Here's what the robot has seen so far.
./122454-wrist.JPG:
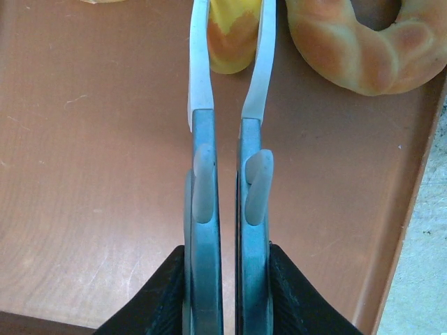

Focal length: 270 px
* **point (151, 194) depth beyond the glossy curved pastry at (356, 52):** 2.7 cm
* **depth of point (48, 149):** 16.4 cm
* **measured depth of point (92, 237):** 17.0 cm
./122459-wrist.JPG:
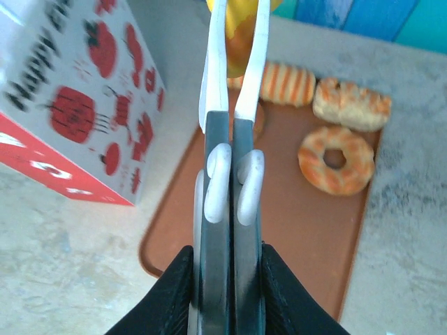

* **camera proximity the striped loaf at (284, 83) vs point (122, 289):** point (122, 289)
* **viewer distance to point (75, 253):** 38.5 cm
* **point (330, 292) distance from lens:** 34.3 cm
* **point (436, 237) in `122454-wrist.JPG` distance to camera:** 18.4 cm
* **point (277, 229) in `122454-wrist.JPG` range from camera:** 17.5 cm
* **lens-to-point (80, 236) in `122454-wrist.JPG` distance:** 17.0 cm
